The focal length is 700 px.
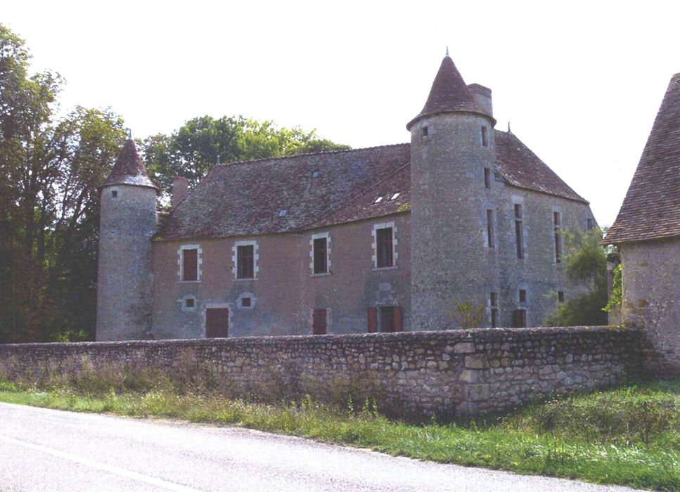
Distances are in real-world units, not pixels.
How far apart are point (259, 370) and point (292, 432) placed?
3.73 m

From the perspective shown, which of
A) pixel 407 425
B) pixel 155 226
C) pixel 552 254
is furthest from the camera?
pixel 155 226

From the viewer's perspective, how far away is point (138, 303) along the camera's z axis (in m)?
30.1

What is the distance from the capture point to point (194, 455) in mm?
8352

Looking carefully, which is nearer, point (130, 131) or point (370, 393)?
point (370, 393)

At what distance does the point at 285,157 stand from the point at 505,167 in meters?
11.5

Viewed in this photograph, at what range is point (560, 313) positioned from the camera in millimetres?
21031

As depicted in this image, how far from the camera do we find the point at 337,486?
21.6ft

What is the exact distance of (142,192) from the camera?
3089cm

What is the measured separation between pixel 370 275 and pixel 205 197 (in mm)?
10883

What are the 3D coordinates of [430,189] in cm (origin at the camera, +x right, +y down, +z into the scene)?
(282, -177, 2203)

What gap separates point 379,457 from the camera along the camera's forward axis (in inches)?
330

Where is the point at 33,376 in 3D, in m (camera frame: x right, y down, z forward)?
(-8.84, 3.76, 20.25)

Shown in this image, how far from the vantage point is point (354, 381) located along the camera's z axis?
12.1m

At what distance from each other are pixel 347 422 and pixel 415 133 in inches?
555

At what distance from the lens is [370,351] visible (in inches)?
477

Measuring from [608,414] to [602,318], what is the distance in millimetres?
10706

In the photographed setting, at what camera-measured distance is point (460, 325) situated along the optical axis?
2077cm

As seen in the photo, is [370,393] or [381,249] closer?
[370,393]

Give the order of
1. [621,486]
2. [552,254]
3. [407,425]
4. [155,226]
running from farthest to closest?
[155,226]
[552,254]
[407,425]
[621,486]

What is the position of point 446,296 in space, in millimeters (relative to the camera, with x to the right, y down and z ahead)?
(3213, 1533, 21125)

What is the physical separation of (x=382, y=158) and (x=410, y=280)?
7653mm
